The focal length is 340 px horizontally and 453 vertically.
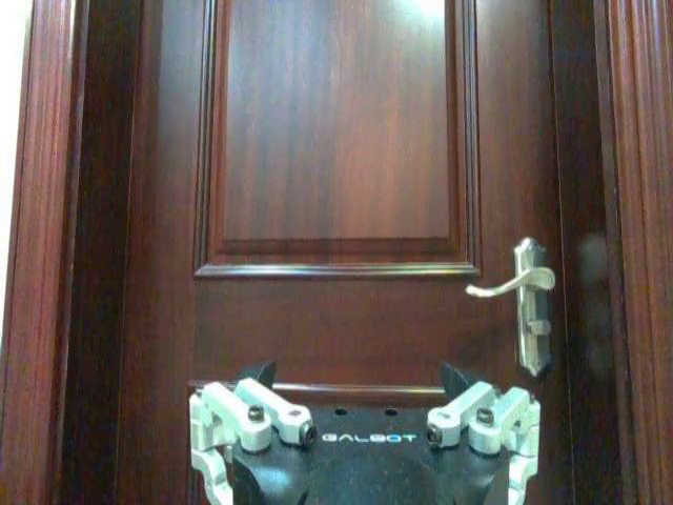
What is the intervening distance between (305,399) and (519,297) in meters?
0.340

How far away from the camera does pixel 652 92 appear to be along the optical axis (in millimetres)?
401

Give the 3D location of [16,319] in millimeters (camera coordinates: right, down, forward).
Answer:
(-436, 64, 453)

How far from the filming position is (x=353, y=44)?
0.561 metres

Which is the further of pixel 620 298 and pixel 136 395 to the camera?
pixel 136 395

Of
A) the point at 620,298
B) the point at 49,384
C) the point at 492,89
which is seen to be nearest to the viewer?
the point at 620,298

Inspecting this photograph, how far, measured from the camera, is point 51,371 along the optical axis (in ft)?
1.461

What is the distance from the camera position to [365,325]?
52.6 cm

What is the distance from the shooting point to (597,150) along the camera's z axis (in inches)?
16.96

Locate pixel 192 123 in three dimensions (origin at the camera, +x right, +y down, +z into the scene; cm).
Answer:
(-25.2, -16.6, 57.2)

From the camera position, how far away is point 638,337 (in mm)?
386

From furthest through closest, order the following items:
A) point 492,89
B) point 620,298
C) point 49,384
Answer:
point 492,89, point 49,384, point 620,298

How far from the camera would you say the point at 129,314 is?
554 millimetres

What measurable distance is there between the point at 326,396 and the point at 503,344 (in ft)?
0.884

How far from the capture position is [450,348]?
0.512 metres

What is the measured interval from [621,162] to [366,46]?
373 mm

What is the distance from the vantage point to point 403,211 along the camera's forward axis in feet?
1.751

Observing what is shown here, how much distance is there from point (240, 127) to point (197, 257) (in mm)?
174

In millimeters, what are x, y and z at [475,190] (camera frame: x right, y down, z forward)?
(203, -74, 525)

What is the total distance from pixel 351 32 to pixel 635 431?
0.556 meters

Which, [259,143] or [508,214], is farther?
[259,143]

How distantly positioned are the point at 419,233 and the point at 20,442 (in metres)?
0.580

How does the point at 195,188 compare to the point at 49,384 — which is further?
the point at 195,188
